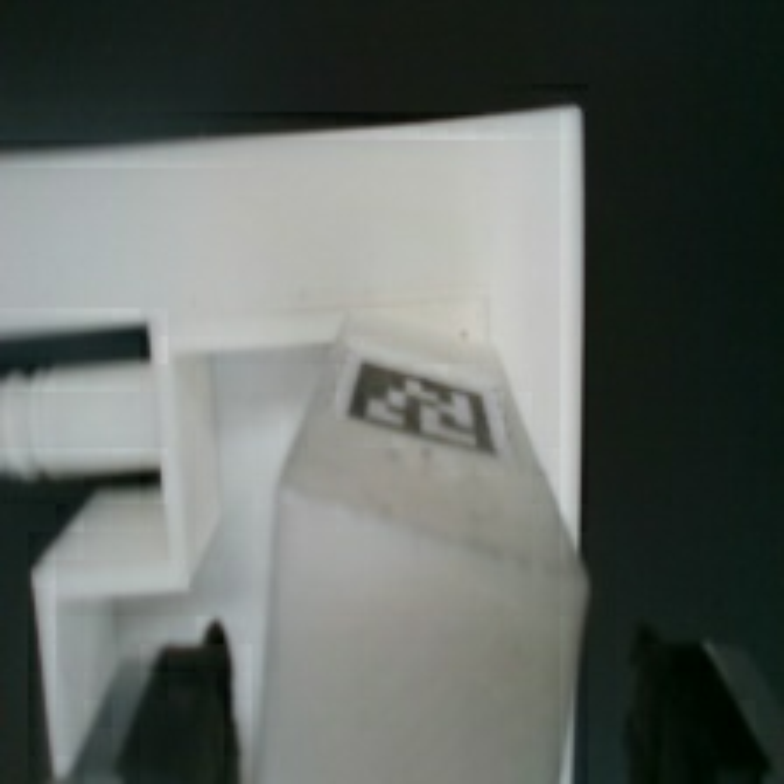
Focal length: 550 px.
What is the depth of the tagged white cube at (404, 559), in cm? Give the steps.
Physical size ≈ 3.2 cm
Edge pixels: (274, 551), (581, 571)
Size in the image = √((581 - 274)² + (571 - 551)²) = 308 px
Depth = focal length × physical size / size in the image = 550 × 3.2 / 308 = 5.7 cm
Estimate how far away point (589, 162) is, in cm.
14.0
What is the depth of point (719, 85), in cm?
13.8
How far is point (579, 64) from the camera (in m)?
0.137
